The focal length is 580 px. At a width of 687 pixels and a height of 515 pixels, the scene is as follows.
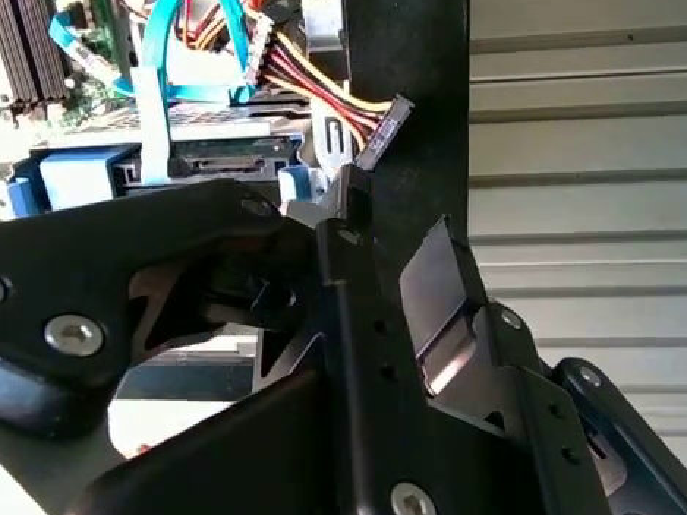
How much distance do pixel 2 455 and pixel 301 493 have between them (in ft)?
0.112

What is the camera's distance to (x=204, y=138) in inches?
8.39

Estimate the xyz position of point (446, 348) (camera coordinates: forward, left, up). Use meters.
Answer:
(0.125, -0.022, -0.020)

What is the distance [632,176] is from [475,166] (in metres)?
0.094

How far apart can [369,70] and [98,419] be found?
0.427 feet

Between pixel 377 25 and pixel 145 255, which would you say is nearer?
pixel 145 255

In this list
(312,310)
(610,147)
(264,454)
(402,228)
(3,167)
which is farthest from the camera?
(3,167)

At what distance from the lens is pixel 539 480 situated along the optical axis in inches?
3.09

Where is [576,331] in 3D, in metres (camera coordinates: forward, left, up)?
(0.397, -0.161, -0.051)

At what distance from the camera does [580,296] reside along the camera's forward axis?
0.386 meters

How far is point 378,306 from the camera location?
9.8cm

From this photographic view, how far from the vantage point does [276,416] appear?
7.6 centimetres

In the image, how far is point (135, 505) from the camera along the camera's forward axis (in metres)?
0.058

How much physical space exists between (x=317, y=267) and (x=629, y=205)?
30.9 cm

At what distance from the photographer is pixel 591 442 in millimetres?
110

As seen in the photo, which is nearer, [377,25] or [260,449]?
[260,449]

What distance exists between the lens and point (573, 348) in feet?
1.320

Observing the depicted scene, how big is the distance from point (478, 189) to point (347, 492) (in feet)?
1.039

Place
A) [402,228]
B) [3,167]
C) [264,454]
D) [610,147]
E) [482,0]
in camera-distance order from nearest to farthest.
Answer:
[264,454] < [402,228] < [482,0] < [610,147] < [3,167]

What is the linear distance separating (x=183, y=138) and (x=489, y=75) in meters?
0.197

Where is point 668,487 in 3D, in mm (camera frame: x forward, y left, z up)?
(95, -55, -39)

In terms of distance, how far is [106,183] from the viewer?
8.47 inches
